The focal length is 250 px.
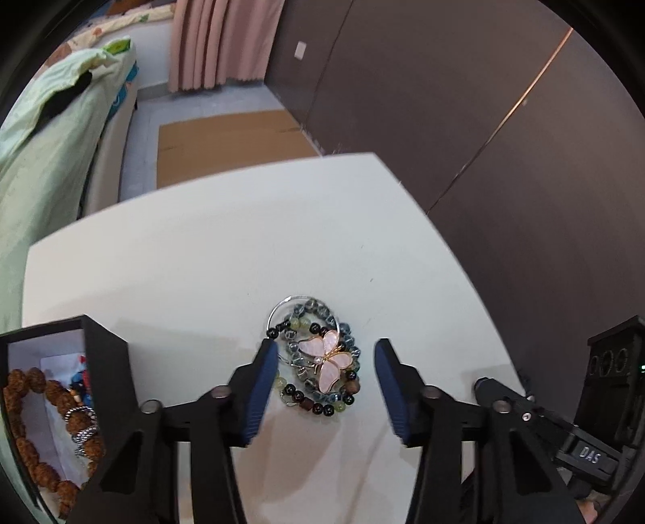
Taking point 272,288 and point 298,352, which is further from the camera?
point 272,288

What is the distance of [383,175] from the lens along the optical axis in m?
0.283

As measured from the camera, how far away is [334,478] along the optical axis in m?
0.130

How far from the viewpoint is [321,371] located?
15.3 cm

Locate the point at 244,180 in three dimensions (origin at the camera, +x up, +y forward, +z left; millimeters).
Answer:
(98, 222, 79)

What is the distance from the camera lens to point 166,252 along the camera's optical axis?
0.168 meters

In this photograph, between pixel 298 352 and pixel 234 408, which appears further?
pixel 298 352

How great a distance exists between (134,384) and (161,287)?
0.075 meters

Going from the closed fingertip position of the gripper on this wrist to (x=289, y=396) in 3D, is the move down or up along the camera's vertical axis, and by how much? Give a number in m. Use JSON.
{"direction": "down", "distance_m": 0.042}

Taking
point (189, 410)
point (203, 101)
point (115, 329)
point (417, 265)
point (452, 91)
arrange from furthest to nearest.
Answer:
point (203, 101)
point (452, 91)
point (417, 265)
point (115, 329)
point (189, 410)

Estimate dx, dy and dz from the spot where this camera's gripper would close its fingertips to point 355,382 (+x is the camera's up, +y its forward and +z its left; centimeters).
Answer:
(-3.3, 2.4, -2.1)

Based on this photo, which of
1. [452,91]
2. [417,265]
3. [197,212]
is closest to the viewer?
[197,212]

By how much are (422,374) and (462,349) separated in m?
0.056

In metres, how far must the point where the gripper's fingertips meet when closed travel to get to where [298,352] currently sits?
0.037

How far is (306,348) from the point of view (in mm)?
161

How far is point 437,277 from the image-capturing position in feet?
0.759

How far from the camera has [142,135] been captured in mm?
787

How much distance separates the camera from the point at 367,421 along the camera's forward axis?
0.510ft

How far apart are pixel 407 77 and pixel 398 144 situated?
22.3 centimetres

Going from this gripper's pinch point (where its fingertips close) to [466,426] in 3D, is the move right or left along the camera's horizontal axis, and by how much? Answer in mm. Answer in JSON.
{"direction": "right", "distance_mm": 45}

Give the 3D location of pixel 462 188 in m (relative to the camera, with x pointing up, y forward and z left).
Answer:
(0.232, 0.527, -0.349)

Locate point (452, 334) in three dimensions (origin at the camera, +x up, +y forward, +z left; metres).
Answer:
(-0.051, 0.206, -0.119)

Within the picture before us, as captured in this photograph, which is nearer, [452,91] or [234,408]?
[234,408]

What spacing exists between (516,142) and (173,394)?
67.6cm

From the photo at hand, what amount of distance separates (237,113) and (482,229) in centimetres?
122.7

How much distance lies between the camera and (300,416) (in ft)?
0.481

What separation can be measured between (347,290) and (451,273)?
0.124 meters
